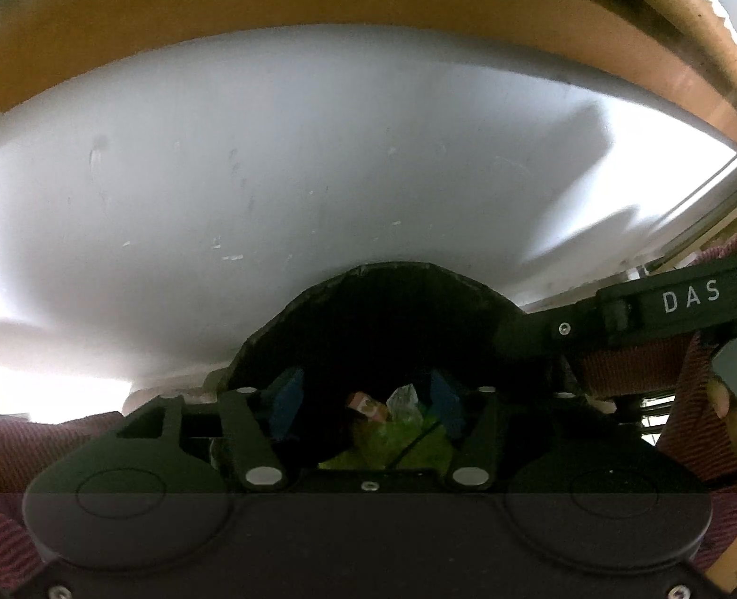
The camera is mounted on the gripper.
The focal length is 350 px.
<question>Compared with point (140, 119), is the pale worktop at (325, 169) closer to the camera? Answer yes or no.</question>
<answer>no</answer>
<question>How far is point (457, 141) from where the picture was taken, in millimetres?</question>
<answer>Point (457, 141) sits about 166 mm away.</answer>
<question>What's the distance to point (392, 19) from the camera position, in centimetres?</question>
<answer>About 7.5 cm.</answer>
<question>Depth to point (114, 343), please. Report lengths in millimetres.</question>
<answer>Its depth is about 250 mm.</answer>
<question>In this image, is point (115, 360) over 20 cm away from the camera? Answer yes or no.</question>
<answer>yes</answer>
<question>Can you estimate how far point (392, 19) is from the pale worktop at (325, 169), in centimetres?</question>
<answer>They're about 9.0 cm apart.</answer>
